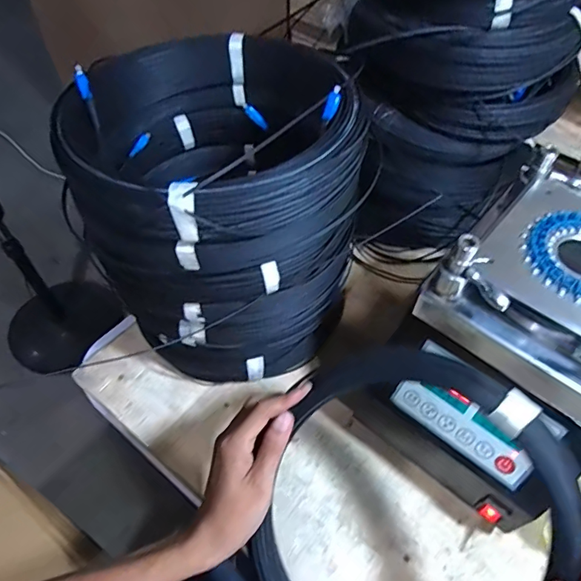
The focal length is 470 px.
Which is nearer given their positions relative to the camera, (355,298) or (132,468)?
(355,298)

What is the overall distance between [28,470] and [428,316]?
1.493 meters

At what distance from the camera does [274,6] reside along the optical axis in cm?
135.8

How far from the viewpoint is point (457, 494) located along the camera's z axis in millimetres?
569

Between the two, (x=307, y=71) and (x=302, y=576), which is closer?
(x=302, y=576)

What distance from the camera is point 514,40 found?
0.600 metres

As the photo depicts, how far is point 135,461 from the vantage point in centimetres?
145.2

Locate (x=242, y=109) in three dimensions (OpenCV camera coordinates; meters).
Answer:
(-0.065, -0.242, 0.650)

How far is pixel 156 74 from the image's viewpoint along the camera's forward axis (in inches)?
22.77

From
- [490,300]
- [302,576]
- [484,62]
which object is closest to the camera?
[490,300]

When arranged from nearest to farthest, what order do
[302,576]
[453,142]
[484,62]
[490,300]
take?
[490,300] < [302,576] < [484,62] < [453,142]

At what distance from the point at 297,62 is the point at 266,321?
13.73 inches

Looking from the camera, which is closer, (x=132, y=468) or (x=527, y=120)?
(x=527, y=120)

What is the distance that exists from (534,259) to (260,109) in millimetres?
406

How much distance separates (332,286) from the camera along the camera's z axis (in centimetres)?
58.1

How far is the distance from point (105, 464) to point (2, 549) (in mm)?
788

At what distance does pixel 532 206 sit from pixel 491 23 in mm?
241

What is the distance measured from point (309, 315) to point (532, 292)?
0.254 m

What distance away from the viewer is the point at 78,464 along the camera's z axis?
1376 millimetres

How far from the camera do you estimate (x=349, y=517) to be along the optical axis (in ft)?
1.805

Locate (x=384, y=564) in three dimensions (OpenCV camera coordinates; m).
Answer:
(0.108, 0.315, 0.518)

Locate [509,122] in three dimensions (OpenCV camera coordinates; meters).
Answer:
(0.299, -0.226, 0.656)

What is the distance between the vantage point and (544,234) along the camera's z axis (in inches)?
18.02
